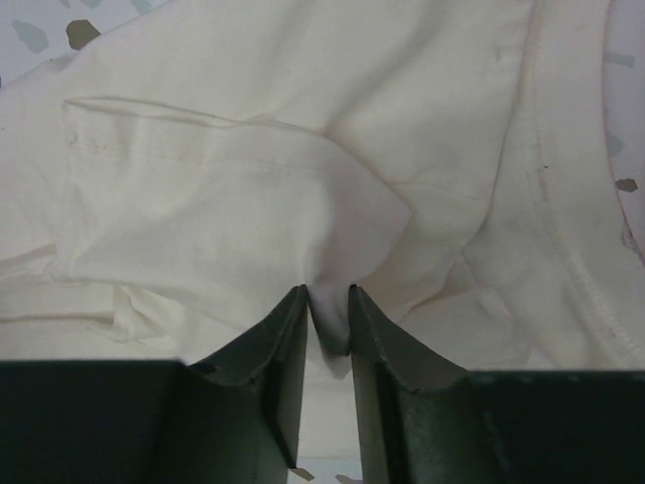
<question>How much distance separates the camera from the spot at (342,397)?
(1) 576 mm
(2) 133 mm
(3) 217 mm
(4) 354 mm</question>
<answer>3</answer>
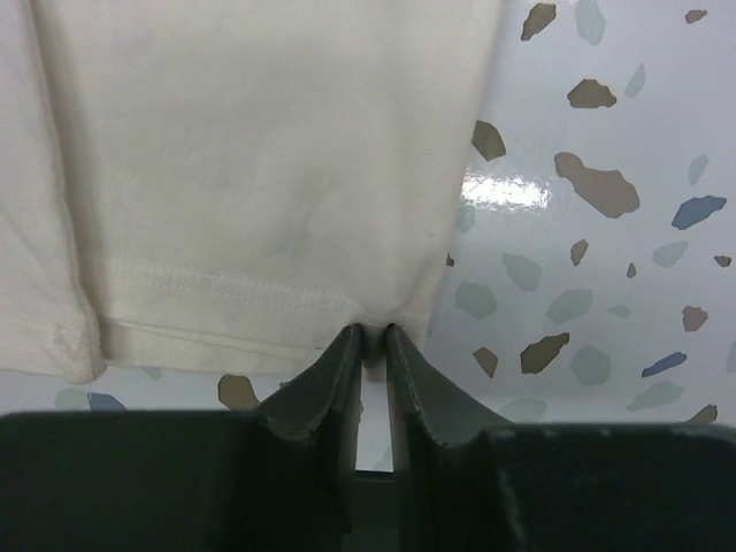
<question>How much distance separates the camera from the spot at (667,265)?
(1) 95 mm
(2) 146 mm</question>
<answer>2</answer>
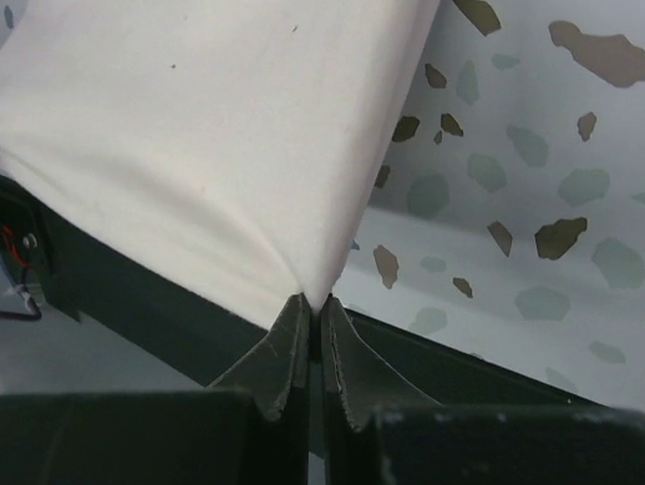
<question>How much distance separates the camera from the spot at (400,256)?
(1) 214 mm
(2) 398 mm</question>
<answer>1</answer>
